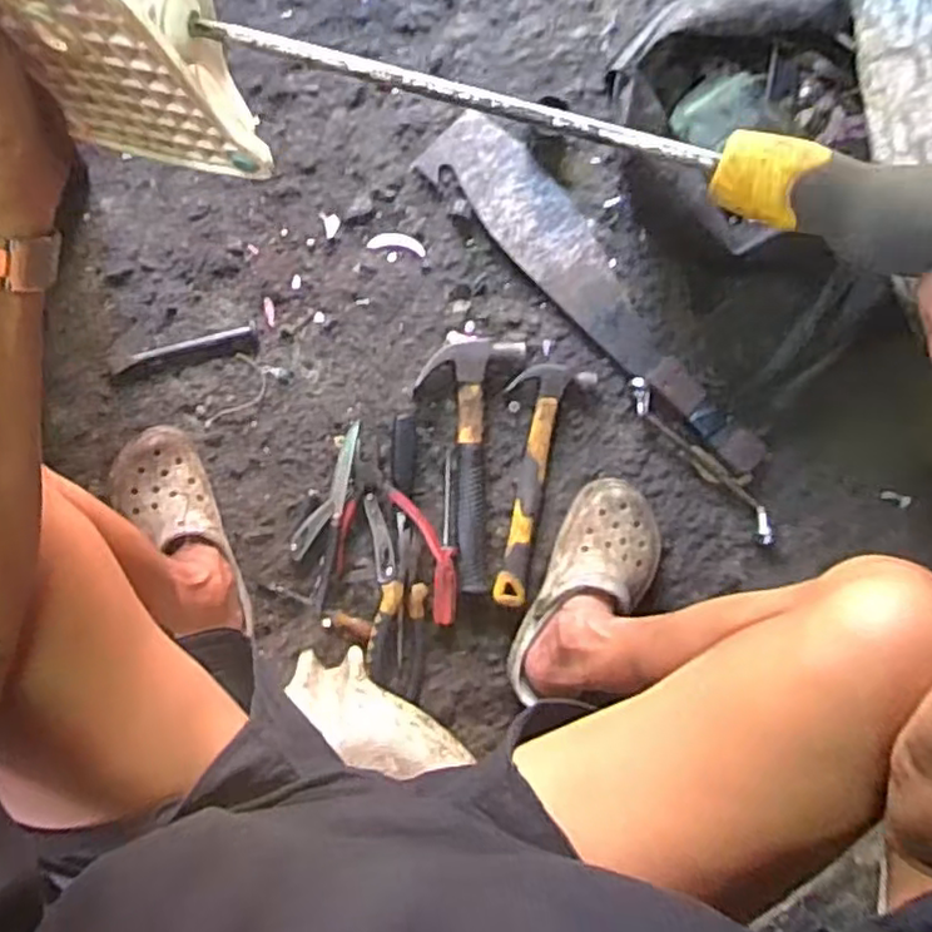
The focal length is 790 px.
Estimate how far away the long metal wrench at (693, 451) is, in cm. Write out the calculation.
Edge pixels: (629, 384), (775, 540)
Actual size across the line of sight: about 24.7 cm
Size in pixels = sqrt((775 - 629)^2 + (540 - 384)^2) = 214 px
Depth = focal length * actual size / size in pixels = 790 * 24.7 / 214 = 91.2 cm
